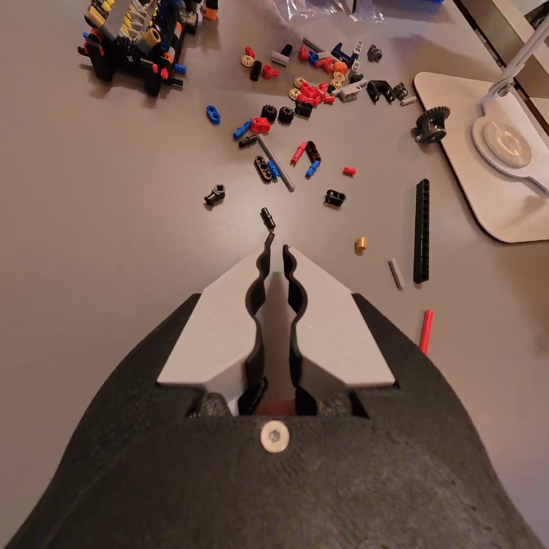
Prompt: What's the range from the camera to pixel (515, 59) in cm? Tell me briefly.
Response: It's about 24.5cm away.

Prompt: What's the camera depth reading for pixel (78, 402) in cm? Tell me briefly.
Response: The depth is 12.0cm.

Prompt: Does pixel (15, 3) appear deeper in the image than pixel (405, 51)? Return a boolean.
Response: false

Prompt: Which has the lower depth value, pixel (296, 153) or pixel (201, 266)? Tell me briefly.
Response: Pixel (201, 266).

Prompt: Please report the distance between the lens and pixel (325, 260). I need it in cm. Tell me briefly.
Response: Somewhere near 17.6cm.

